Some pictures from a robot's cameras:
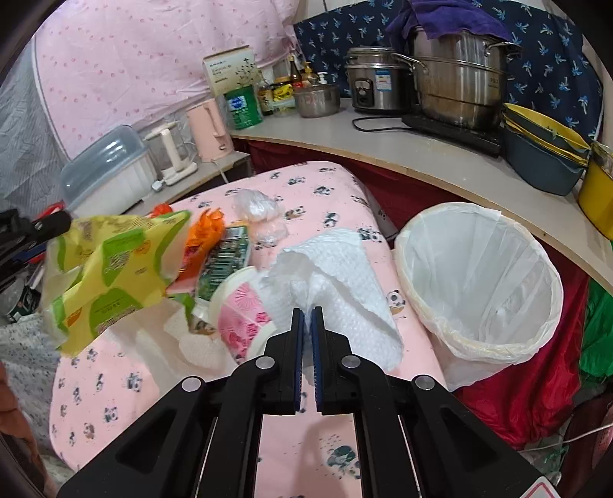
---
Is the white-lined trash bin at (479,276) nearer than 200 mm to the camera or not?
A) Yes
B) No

B

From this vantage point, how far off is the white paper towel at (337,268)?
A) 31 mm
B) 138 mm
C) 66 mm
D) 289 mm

B

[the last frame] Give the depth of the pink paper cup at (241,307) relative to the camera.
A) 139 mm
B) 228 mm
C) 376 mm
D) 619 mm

B

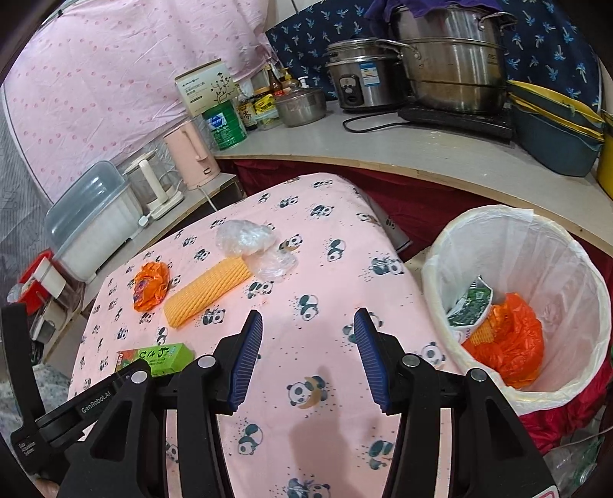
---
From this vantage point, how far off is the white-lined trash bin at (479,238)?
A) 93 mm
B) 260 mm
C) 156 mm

B

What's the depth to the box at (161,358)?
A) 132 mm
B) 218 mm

B

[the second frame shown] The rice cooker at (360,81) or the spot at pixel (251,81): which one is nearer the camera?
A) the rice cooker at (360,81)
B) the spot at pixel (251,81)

A

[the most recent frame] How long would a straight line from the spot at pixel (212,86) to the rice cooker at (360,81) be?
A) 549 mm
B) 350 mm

A

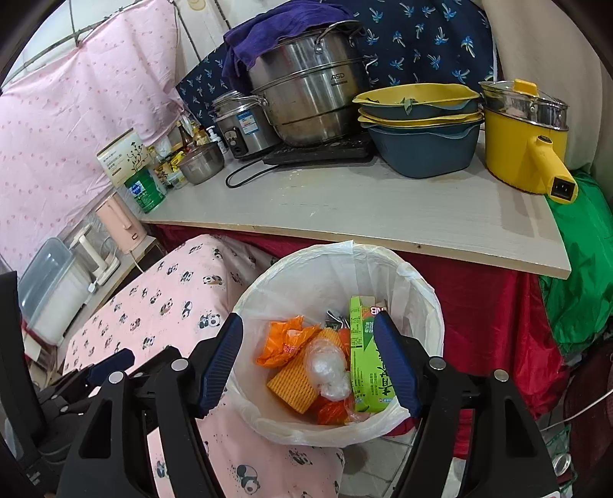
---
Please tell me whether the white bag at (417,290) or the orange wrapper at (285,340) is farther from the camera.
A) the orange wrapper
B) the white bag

A

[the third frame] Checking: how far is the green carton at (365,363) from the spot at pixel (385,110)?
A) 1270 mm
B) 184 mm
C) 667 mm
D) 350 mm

D

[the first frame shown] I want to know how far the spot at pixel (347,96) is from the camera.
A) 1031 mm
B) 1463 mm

A

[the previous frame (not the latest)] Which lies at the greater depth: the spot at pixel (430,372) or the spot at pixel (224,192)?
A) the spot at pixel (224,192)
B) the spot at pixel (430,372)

A

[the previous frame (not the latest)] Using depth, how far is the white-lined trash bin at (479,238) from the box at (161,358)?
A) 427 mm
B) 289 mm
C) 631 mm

A

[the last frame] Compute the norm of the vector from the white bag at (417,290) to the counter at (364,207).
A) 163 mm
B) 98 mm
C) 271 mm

A

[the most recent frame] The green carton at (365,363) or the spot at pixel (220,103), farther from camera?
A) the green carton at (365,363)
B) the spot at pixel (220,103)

B

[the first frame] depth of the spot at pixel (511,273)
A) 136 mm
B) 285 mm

B

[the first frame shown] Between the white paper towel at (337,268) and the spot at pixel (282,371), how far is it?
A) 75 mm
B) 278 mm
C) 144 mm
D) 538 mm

A

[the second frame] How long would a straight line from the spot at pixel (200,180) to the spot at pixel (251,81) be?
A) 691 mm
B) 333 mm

A

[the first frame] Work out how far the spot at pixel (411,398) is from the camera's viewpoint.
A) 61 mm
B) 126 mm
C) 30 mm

A

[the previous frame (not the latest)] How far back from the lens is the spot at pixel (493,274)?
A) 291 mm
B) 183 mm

A

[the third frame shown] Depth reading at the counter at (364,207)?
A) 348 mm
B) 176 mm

A

